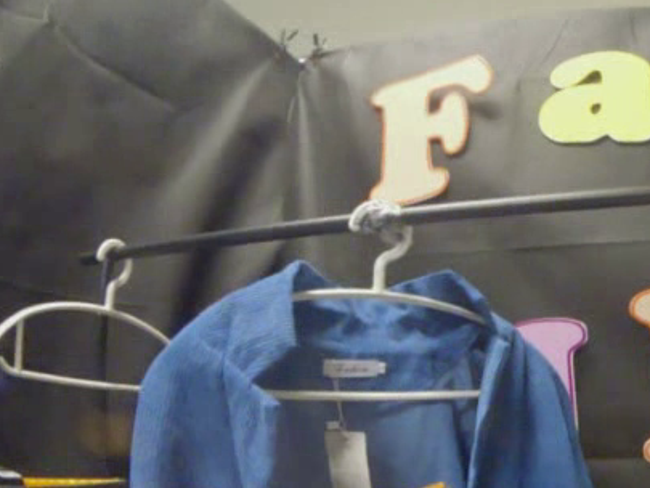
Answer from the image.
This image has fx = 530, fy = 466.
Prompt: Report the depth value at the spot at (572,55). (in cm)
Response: Approximately 90.3 centimeters

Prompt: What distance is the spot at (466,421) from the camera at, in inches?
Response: Approximately 16.2 inches

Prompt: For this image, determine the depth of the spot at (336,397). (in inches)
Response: Approximately 15.4 inches

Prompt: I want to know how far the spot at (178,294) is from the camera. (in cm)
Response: Approximately 79.5 centimeters

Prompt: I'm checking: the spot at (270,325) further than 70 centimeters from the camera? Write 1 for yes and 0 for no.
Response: 0

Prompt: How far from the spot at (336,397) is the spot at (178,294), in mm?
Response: Approximately 472 millimeters

